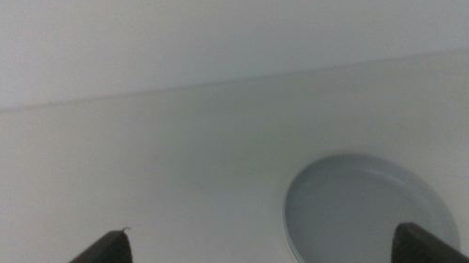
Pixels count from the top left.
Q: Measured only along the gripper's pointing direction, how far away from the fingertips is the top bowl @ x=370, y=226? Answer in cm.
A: The remaining forward travel before the fingers are even with the top bowl @ x=370, y=226 is 31.9 cm.
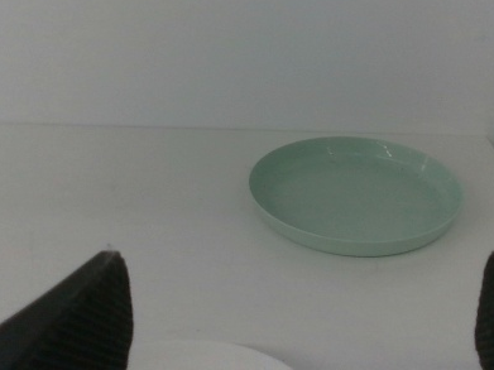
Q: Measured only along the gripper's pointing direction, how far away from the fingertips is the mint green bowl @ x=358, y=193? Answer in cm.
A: The remaining forward travel before the fingers are even with the mint green bowl @ x=358, y=193 is 36.6 cm.
